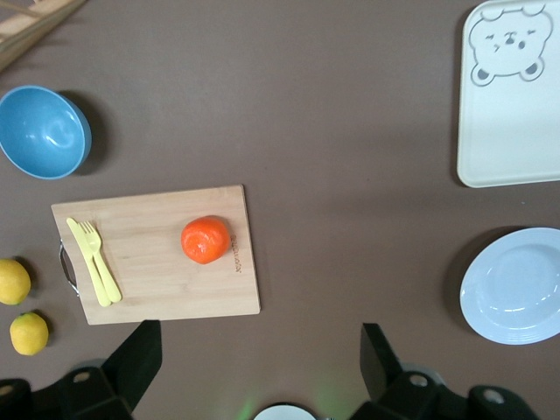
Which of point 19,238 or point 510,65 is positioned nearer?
point 510,65

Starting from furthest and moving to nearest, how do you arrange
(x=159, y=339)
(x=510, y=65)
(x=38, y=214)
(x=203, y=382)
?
(x=203, y=382)
(x=38, y=214)
(x=510, y=65)
(x=159, y=339)

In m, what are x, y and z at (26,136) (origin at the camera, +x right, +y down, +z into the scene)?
(-0.399, -0.120, 0.524)

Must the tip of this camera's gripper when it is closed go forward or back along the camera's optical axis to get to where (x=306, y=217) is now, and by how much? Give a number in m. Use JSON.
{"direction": "forward", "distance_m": 0.412}

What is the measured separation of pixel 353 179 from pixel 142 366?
0.472 meters

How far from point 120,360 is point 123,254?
1.722 ft

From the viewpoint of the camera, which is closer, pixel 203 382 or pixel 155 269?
pixel 155 269

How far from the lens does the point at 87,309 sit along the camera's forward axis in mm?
630

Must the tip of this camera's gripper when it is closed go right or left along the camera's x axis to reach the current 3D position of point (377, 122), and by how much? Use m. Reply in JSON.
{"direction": "right", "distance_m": 0.158}

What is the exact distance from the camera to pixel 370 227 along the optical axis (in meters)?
0.578

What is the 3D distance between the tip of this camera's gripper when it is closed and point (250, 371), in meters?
0.567

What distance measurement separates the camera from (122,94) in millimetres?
528

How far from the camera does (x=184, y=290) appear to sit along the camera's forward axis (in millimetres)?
609

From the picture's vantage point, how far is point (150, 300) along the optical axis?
618mm

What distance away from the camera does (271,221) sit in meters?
0.580

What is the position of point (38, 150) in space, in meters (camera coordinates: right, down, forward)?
(-0.389, -0.101, 0.534)

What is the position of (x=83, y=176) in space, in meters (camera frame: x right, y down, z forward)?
(-0.335, -0.063, 0.567)

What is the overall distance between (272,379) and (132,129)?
0.532m

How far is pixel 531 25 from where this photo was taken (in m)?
0.482

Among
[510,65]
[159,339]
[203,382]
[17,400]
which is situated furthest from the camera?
[203,382]

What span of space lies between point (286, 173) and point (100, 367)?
0.462 m

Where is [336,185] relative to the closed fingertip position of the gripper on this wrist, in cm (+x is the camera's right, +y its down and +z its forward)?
(9.9, -10.8, 39.5)

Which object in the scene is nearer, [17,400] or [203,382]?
[17,400]

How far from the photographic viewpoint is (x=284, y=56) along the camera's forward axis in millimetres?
505

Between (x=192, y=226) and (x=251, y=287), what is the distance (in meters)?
0.163

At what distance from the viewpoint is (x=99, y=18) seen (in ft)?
1.633

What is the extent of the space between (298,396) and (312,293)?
0.782ft
